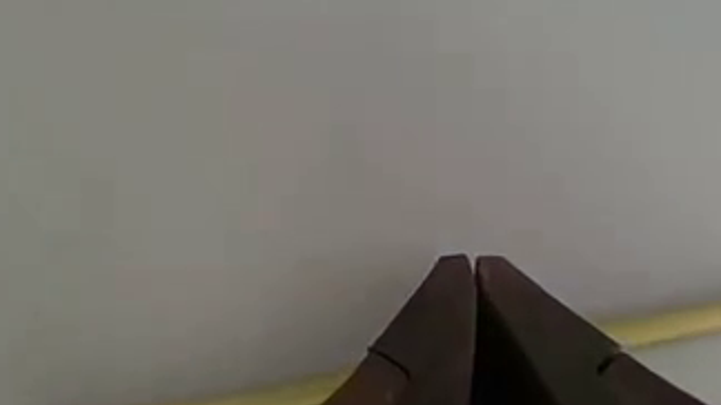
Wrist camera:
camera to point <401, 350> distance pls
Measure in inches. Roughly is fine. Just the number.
3
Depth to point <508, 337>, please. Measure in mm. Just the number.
80
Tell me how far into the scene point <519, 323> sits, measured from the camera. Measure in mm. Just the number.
81
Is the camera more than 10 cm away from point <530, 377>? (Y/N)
N
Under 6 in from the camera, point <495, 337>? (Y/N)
Y
